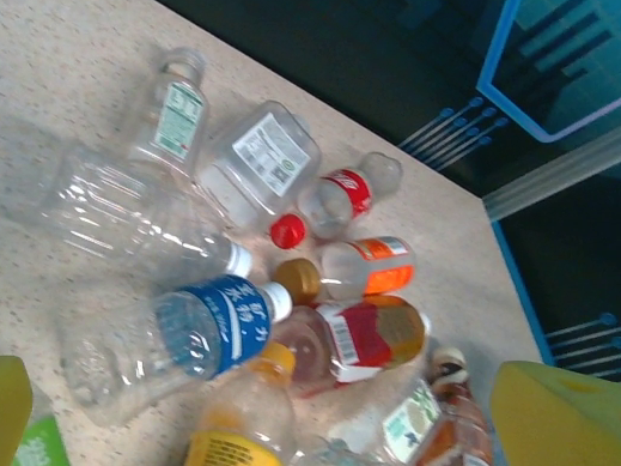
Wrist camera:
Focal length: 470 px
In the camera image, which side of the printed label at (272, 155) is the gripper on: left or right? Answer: left
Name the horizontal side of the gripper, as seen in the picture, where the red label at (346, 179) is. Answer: right
